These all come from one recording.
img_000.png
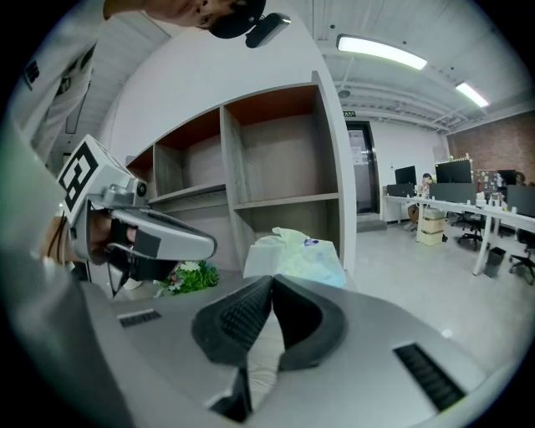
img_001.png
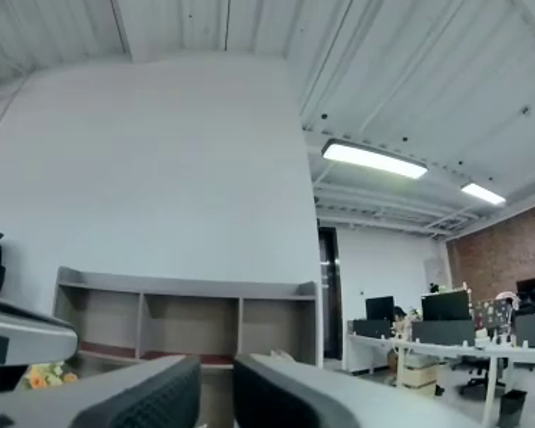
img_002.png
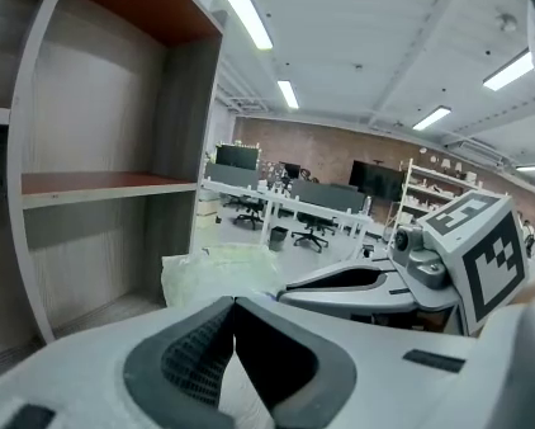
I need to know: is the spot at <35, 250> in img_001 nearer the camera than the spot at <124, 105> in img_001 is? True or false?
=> True
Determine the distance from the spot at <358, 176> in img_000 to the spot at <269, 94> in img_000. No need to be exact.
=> Roughly 337 centimeters
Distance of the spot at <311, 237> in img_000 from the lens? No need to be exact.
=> Roughly 39 centimeters
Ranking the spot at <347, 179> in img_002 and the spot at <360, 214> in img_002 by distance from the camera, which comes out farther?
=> The spot at <347, 179> in img_002
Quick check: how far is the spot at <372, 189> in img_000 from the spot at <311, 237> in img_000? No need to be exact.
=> Roughly 342 centimeters
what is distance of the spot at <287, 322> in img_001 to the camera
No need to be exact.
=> Roughly 75 centimeters
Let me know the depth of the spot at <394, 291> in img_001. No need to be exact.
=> Roughly 406 centimeters
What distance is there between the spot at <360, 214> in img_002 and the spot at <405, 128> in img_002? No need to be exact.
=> Roughly 344 centimeters
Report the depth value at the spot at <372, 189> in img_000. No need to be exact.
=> Roughly 268 centimeters
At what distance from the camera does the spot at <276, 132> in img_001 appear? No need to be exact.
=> Roughly 112 centimeters
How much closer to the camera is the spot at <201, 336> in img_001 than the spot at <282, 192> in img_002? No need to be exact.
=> 179 centimeters
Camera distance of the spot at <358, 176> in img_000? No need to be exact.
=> Roughly 272 centimeters
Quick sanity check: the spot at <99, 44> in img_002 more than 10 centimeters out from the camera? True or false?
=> True
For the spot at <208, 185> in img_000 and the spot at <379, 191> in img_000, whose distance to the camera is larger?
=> The spot at <379, 191> in img_000
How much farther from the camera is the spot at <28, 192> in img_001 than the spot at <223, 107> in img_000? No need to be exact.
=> 39 centimeters
